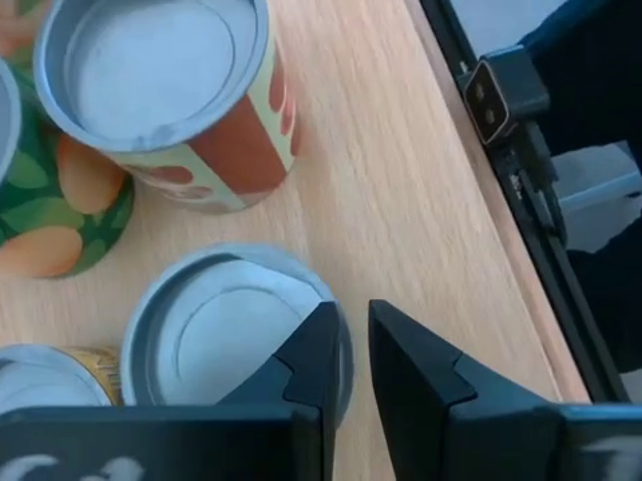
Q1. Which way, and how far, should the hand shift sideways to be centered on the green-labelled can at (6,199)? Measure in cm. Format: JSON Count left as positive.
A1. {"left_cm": 9.0}

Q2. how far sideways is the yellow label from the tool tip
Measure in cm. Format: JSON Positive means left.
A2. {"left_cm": 7.5}

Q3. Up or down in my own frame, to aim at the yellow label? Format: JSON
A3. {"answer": "down"}

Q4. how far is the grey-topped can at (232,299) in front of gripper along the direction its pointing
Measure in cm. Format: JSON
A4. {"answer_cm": 1.8}

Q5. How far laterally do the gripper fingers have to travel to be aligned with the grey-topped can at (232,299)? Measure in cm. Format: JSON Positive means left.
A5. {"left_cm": 3.4}

